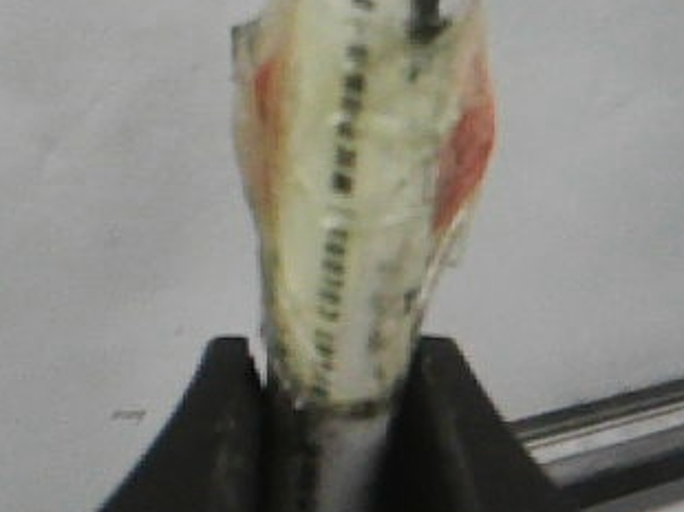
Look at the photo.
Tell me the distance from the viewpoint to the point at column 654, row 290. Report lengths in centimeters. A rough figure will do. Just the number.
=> 23
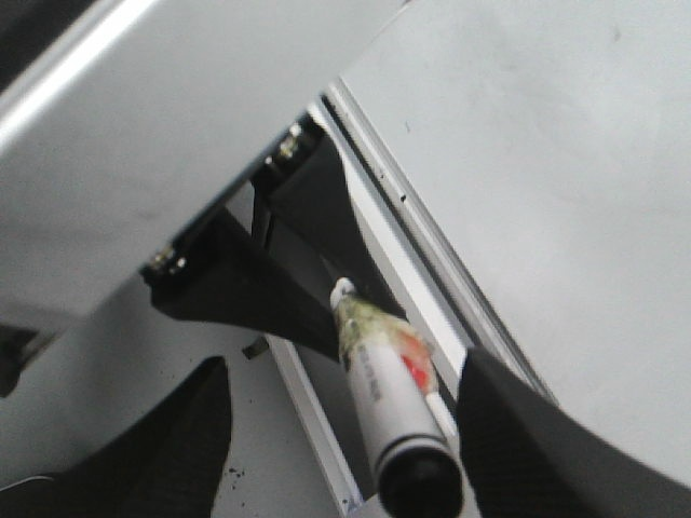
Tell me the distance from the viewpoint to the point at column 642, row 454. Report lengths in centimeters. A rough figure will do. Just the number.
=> 20
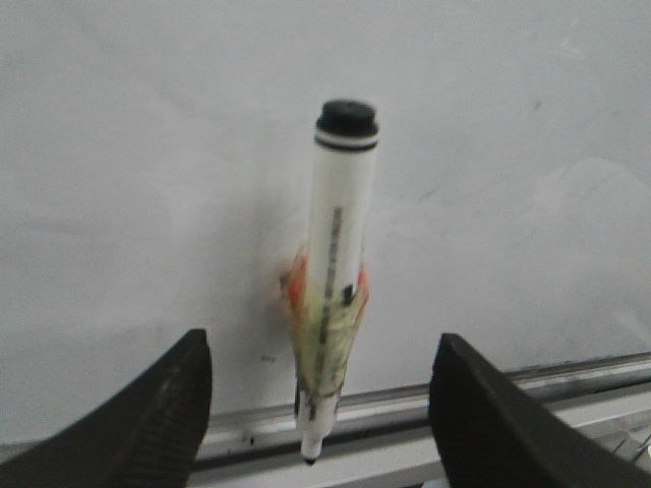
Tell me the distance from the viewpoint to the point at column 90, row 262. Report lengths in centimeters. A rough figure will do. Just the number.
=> 13
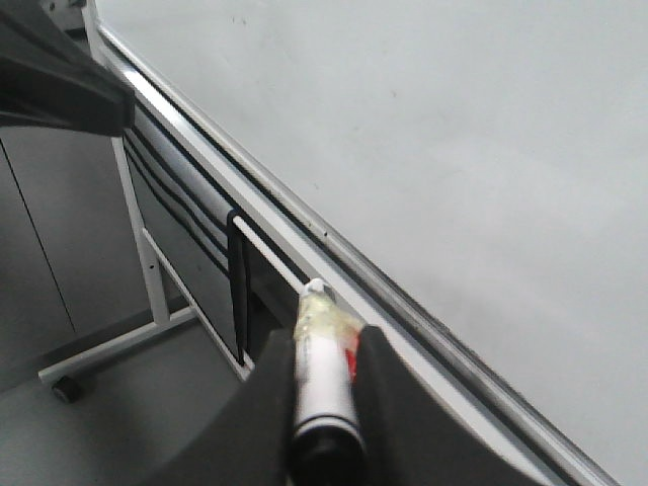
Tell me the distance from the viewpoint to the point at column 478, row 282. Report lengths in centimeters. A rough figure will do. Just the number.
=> 28
